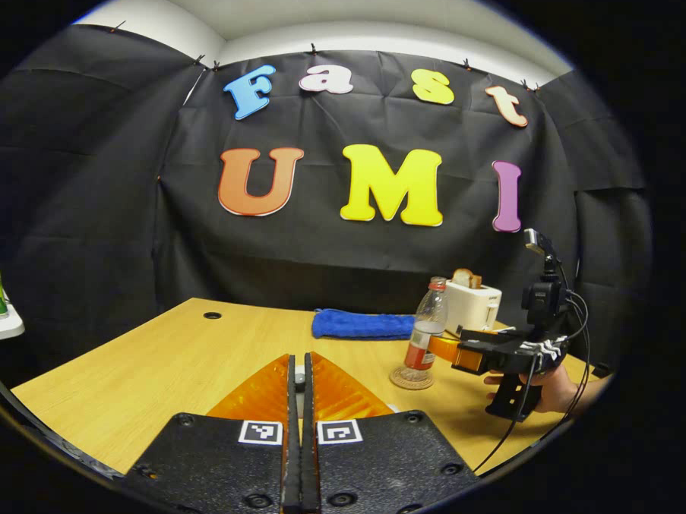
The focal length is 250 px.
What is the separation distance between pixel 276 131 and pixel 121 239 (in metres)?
0.715

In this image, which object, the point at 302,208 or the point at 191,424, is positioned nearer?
the point at 191,424

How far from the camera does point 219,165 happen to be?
75.5 centimetres

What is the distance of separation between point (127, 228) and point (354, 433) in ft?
2.948

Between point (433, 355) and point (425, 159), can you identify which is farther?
point (425, 159)

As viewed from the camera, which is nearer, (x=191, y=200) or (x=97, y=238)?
(x=97, y=238)

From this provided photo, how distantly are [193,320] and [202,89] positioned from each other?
111.0cm

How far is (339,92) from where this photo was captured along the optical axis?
2.513 feet

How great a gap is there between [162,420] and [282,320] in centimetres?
47.0

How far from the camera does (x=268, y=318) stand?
24.81 inches

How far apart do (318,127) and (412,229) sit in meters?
0.529

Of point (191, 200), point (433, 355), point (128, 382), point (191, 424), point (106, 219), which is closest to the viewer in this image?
point (191, 424)

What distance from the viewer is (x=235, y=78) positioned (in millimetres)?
731

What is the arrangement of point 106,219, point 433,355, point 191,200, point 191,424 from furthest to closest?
point 191,200, point 106,219, point 433,355, point 191,424

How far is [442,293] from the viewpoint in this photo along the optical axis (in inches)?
14.60

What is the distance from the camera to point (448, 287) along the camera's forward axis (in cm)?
66.8

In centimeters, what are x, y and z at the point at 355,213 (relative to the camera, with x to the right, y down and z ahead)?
(4.1, -15.3, 75.0)

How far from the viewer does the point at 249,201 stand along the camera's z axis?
74.7 cm

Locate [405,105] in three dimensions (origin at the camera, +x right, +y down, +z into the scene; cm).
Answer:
(27.5, -66.1, 75.7)

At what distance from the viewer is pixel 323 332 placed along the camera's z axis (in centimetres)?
55.7

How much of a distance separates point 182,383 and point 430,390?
409mm

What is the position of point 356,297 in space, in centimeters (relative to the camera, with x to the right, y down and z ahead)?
(4.5, 14.4, 75.9)

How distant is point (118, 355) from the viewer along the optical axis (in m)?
0.251
